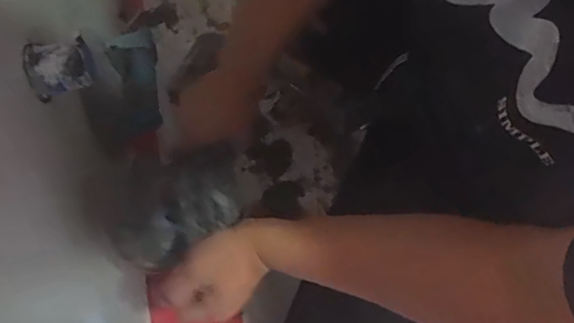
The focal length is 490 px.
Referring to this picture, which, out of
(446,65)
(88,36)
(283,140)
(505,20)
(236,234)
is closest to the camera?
(505,20)

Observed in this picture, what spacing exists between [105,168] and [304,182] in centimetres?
32.7

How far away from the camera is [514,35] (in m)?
0.29

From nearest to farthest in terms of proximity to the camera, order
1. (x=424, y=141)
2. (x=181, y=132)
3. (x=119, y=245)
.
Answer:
(x=424, y=141)
(x=119, y=245)
(x=181, y=132)

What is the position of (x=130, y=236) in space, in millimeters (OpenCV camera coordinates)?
(-181, 86, 561)

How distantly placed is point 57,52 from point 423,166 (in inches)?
15.53

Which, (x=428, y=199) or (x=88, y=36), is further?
(x=88, y=36)

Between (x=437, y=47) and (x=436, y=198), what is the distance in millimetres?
135

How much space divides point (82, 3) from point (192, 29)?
0.774 feet

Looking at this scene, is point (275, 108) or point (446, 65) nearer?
point (446, 65)

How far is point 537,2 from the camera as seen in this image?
0.884 feet

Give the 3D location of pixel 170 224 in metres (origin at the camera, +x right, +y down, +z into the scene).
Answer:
(-0.135, 0.073, 0.561)

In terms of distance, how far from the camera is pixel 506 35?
295mm

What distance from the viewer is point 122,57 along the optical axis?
0.77 meters

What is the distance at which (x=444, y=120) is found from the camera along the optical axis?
410 mm

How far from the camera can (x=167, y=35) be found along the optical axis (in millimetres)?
997

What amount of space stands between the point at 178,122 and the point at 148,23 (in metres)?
0.46

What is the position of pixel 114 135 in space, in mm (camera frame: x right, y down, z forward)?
(-277, -41, 778)

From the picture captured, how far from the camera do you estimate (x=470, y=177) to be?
0.41 meters

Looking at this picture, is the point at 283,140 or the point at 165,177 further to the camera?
the point at 283,140

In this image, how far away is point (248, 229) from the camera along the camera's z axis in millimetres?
473

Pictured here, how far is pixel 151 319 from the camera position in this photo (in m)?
0.73

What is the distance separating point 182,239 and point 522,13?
0.44 metres
